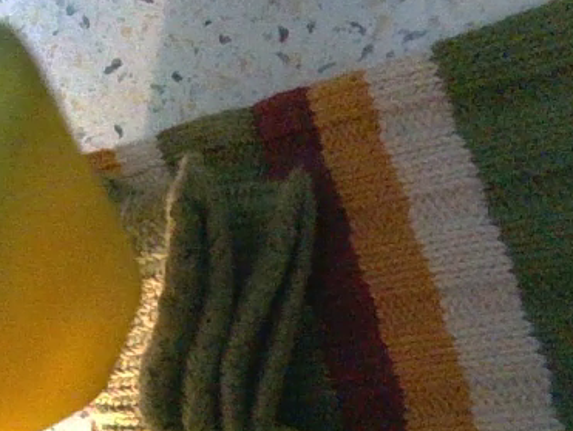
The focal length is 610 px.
Prompt: please estimate depth for the surface at (513, 159)
[cm] Round it. Return JSON.
Response: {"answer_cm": 9}

Prompt: distance camera the surface at (382, 78)
[cm] Round it. Return JSON.
Response: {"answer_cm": 9}

Prompt: Is the surface at (56, 67) in front of the surface at (175, 366), as seen from the camera? Return JSON.
Response: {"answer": false}

Prompt: Determine whether the surface at (144, 223) is located at a distance greater than 15cm from the camera. Return JSON.
Response: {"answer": false}

Prompt: distance from the surface at (264, 232) to the surface at (382, 78)? [cm] Round it. Return JSON.
Response: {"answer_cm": 3}

